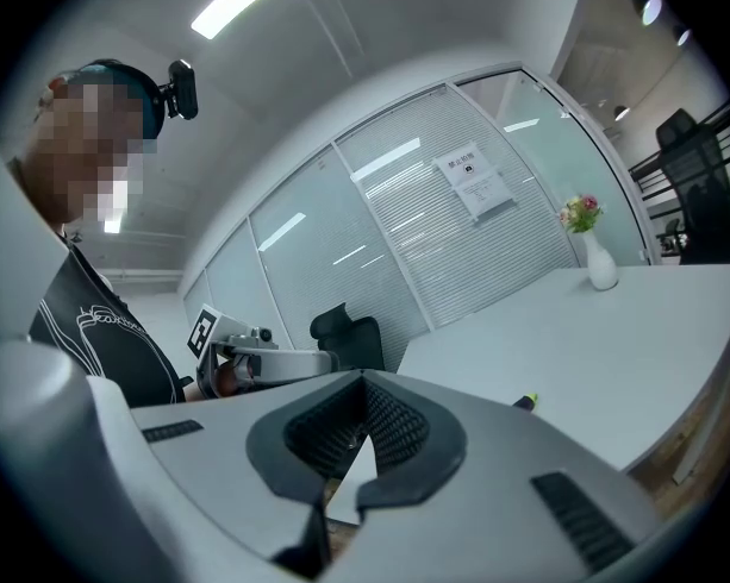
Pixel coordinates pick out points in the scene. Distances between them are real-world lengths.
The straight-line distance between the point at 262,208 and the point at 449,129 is 178.9 centimetres.
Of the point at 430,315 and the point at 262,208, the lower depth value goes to the point at 430,315.
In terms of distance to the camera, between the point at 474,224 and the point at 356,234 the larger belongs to the point at 356,234.
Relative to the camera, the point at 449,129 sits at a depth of 96.8 centimetres.
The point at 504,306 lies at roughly 79.5 centimetres from the camera.
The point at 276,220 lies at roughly 150.5 centimetres from the camera.
